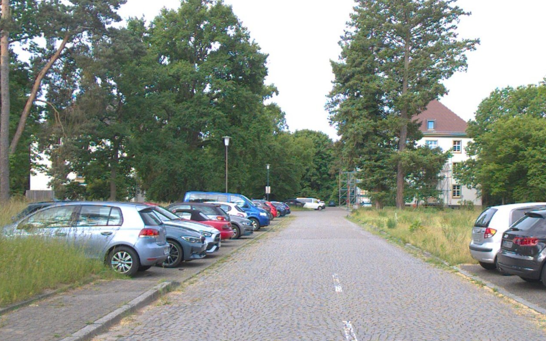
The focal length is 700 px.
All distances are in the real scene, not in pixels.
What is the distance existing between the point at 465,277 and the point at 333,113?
210ft

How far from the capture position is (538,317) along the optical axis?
9888mm

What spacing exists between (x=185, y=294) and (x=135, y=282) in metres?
1.39

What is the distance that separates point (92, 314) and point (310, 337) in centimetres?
322

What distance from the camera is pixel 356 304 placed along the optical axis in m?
10.5

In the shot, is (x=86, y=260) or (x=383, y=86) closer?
(x=86, y=260)

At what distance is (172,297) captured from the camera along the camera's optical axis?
1183 centimetres

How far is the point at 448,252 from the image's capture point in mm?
19541

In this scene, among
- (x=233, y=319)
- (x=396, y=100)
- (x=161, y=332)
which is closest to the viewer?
(x=161, y=332)

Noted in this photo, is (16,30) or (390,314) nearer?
(390,314)

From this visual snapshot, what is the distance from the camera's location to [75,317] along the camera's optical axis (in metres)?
9.21

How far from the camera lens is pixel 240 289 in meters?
12.8

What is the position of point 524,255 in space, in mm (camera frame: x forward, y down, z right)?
(12204, 1458, 4508)

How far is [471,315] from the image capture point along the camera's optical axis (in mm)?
9569

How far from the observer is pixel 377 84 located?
251ft

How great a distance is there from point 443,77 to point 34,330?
70.8 metres

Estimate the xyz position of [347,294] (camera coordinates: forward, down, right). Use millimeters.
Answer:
(11786, 2009, 1275)

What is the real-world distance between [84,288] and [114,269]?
6.16ft

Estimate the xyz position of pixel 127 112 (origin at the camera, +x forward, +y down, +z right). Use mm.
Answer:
(79926, -6146, -16132)

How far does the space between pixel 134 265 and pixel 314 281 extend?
3.65 metres

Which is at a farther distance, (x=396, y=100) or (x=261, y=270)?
(x=396, y=100)

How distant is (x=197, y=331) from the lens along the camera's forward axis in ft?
28.7

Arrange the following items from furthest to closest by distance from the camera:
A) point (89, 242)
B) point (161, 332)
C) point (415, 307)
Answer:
point (89, 242)
point (415, 307)
point (161, 332)
